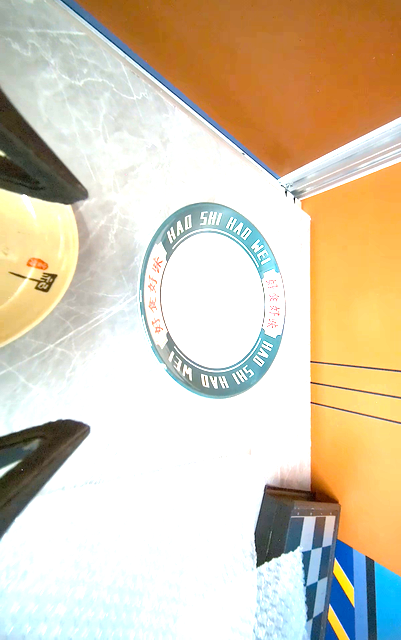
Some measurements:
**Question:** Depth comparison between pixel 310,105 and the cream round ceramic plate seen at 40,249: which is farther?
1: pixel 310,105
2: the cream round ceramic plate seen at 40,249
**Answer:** 1

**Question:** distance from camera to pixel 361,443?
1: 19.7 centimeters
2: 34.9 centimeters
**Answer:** 2

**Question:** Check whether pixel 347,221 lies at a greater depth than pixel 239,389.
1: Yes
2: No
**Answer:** 1

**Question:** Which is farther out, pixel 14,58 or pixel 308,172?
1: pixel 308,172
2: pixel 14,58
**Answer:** 1

